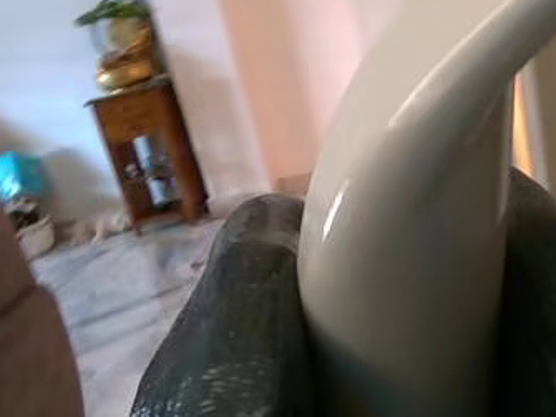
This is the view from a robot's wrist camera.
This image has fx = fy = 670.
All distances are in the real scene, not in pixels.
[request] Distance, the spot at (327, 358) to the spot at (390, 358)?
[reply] 0.7 centimetres.
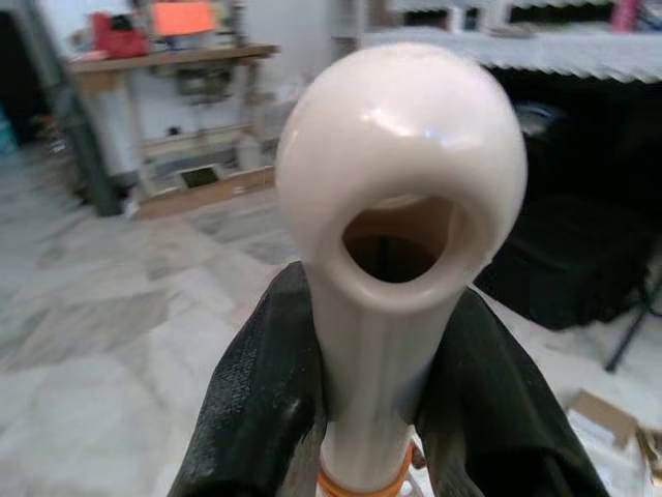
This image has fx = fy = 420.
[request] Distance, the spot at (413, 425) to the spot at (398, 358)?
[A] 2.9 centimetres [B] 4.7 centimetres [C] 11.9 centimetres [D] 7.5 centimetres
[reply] A
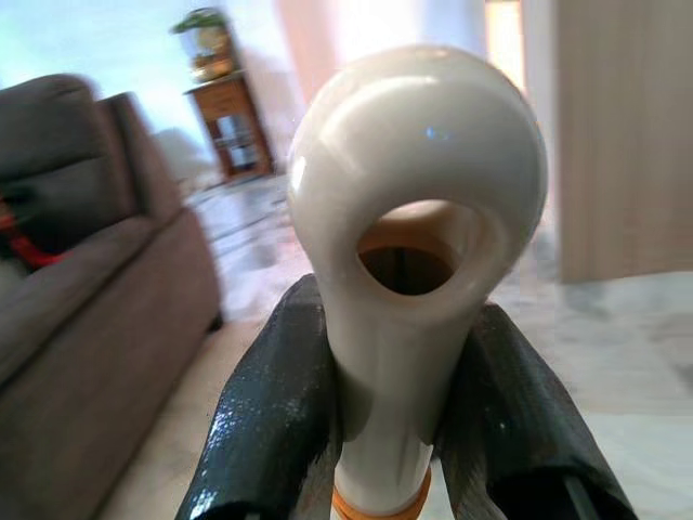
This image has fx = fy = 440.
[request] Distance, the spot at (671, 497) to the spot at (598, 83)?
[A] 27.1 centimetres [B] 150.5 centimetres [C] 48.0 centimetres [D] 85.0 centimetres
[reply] D
